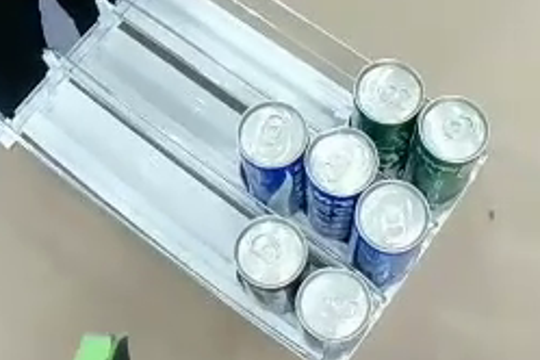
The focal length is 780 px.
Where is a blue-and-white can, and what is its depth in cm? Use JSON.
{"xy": [270, 129], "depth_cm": 55.2}
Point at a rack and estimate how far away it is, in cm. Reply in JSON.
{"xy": [131, 120], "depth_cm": 69.3}
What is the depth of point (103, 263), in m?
0.646
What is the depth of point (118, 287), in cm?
63.9
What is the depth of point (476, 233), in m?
0.672
